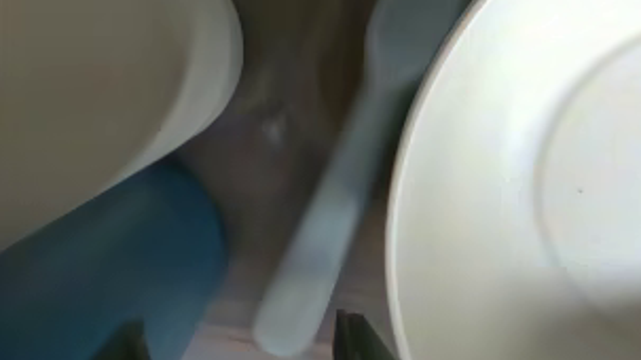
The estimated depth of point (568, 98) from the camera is twenty centimetres.
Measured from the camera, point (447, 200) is eighteen centimetres away.
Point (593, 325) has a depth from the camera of twenty-one centimetres.
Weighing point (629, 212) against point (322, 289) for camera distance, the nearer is point (629, 212).
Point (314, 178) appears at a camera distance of twenty-four centimetres.
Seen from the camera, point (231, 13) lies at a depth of twenty-two centimetres.
